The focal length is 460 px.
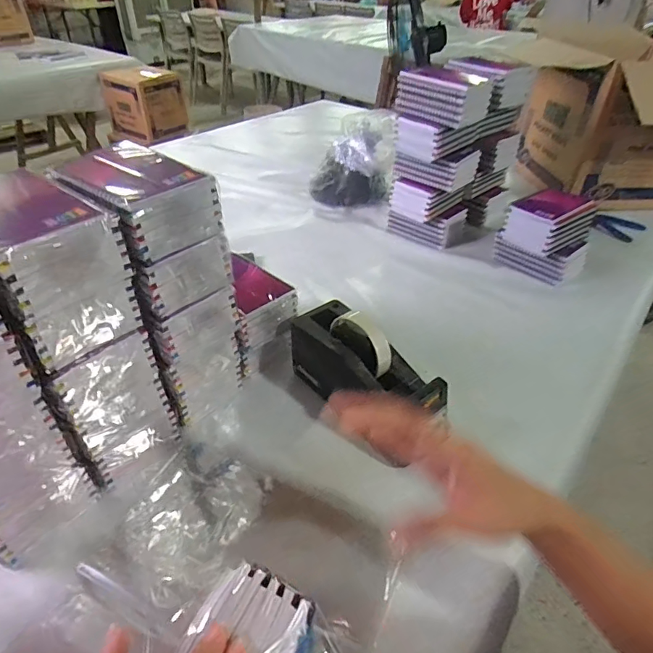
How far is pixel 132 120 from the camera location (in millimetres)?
2152

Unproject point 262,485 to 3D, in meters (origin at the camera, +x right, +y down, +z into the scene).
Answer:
(-0.067, 0.168, 0.487)

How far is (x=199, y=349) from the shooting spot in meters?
0.479

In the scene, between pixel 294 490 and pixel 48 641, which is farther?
pixel 294 490

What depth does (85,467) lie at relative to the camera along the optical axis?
0.441 meters

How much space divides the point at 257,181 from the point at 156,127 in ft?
4.364

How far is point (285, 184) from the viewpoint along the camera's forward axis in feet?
3.525

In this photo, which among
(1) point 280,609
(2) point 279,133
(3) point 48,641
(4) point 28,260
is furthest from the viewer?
(2) point 279,133

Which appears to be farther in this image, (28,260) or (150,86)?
(150,86)

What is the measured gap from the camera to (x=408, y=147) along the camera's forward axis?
0.782m

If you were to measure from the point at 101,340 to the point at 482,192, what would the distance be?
789 mm

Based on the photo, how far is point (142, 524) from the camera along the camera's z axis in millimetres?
458

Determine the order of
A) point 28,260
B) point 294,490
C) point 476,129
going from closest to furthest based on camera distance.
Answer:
point 28,260 → point 294,490 → point 476,129

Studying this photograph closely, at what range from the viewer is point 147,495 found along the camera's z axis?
0.480 metres

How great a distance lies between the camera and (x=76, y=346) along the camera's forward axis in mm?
382

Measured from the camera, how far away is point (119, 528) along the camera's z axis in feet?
1.481

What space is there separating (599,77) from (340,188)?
0.507m

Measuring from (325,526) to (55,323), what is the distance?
30.8 centimetres

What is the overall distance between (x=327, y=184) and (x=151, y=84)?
1.587 metres

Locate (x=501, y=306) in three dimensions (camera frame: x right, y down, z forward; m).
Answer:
(0.264, -0.030, 0.694)

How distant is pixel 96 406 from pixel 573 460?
528 millimetres

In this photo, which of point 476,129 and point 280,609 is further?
point 476,129

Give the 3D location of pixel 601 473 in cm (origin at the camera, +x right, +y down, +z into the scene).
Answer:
(89.7, 47.9, 150.2)
